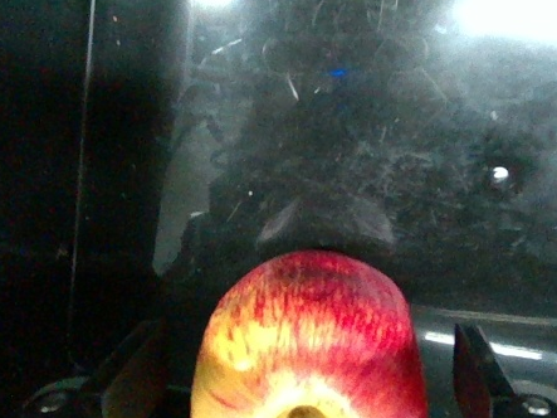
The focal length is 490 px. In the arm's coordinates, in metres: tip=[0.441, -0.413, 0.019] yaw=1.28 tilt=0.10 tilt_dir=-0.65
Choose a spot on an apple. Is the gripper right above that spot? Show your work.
Apple: at (309, 374)
Where the gripper would land: (310, 351)
Offset right in the picture ~ 0.005 m
Offset up in the picture ~ 0.021 m (as if seen from straight overhead; perspective puts the point's pixel below the landing spot)
Picture right, in the arm's axes = (cos(yaw), sin(yaw)) = (cos(1.28), sin(1.28)) = (0.287, 0.958)
Picture up, in the arm's axes = (-sin(yaw), cos(yaw)) = (-0.958, 0.287)
Move = offset right * picture right + offset up * picture up = 0.005 * (0.287, 0.958) + 0.021 * (-0.958, 0.287) = (-0.019, 0.011) m
Target = tip + move = (0.441, -0.413) + (-0.019, 0.011) = (0.422, -0.402) m
Distance to move = sqrt((-0.019)**2 + 0.011**2) = 0.022 m
Lined up (within 0.02 m)? 0.022 >= 0.02, so no
